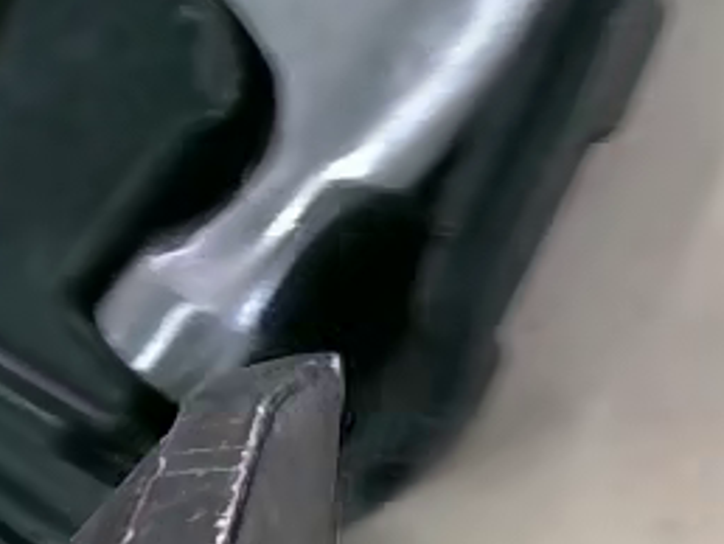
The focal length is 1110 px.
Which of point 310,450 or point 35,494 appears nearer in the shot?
point 310,450

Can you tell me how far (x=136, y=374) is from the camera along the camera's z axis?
130 mm

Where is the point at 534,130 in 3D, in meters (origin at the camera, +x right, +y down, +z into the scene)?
(0.019, -0.015, 0.118)

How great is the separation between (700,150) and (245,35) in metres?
0.051

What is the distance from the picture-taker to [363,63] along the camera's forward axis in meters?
0.117

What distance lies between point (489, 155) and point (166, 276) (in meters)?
0.038

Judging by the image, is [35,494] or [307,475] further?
[35,494]

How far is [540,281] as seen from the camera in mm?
121

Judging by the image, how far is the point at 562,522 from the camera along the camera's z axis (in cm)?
11.9

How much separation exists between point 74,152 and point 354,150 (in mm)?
37

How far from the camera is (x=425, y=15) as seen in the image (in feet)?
0.375

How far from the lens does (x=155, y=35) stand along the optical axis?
130 mm

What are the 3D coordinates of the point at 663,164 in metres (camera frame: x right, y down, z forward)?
(0.032, -0.012, 0.116)

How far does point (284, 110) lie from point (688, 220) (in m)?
0.044

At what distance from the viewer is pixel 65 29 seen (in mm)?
136

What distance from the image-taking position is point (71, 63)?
135mm

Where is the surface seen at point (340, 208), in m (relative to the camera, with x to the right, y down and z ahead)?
(-0.002, -0.007, 0.119)

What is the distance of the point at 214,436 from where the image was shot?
0.267 feet

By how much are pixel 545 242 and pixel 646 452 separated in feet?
0.083

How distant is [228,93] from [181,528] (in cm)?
6.6
